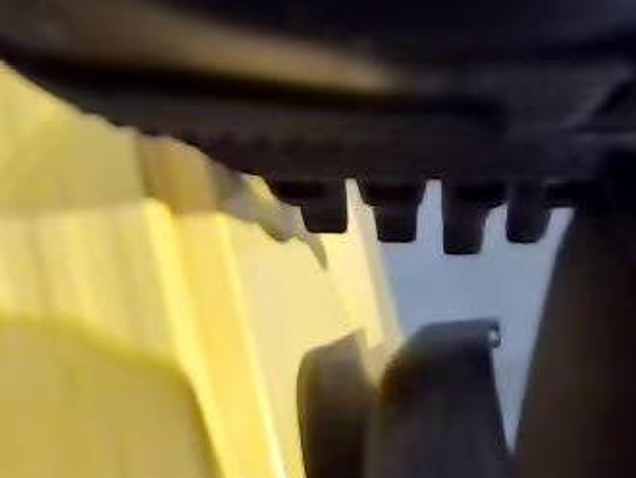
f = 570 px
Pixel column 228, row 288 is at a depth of 99 mm.
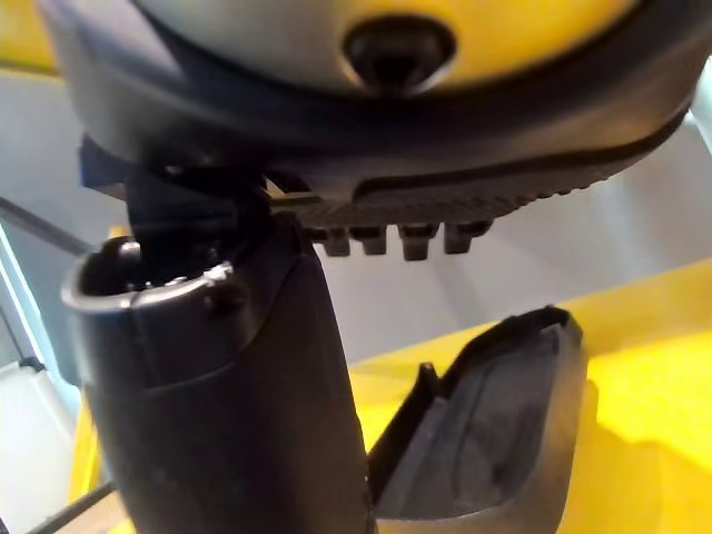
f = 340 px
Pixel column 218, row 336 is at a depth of 52 mm.
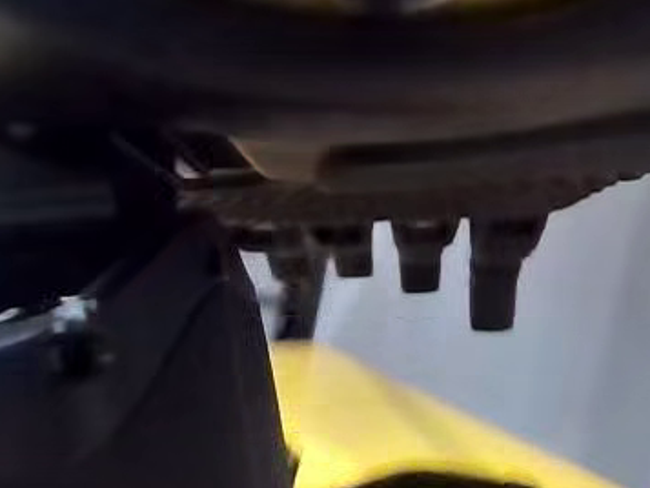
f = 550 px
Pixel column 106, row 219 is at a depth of 65 mm.
